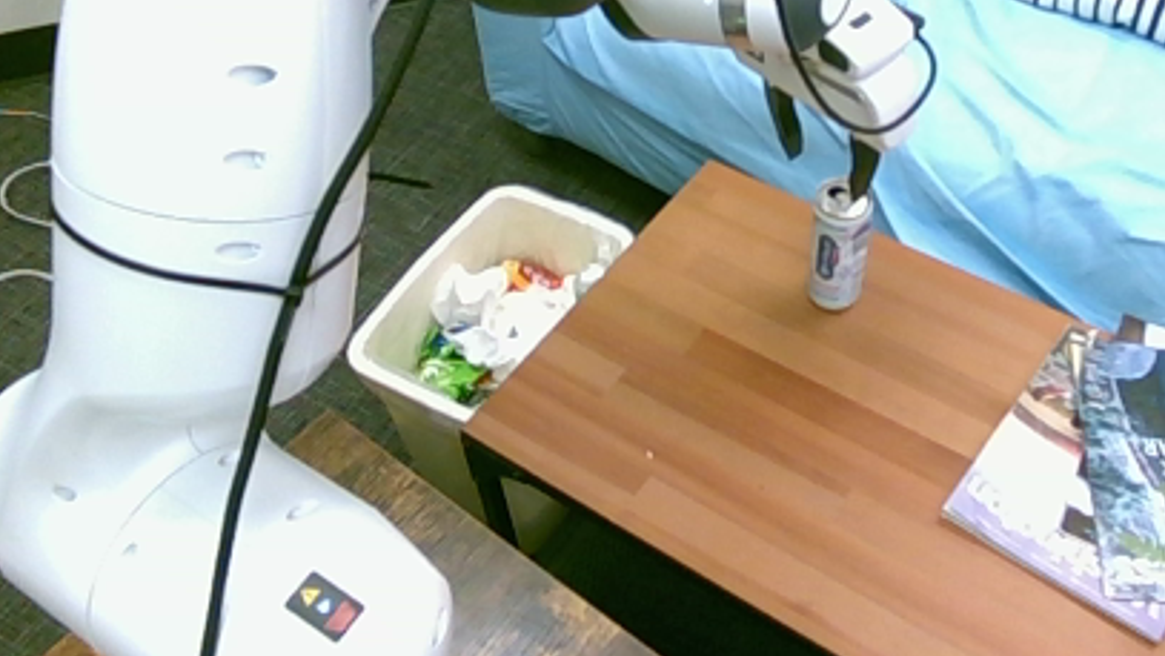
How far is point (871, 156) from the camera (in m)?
0.99
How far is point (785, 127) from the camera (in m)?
1.06
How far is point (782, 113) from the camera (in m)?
1.05
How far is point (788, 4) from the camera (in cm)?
77.0
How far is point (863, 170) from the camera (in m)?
1.00
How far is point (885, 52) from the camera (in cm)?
87.5
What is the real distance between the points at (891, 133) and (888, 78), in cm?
4.7
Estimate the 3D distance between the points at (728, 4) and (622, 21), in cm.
8.9
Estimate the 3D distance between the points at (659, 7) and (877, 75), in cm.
18.8
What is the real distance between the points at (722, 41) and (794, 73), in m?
0.17
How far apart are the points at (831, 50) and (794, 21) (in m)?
0.11
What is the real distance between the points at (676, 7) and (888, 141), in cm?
22.2
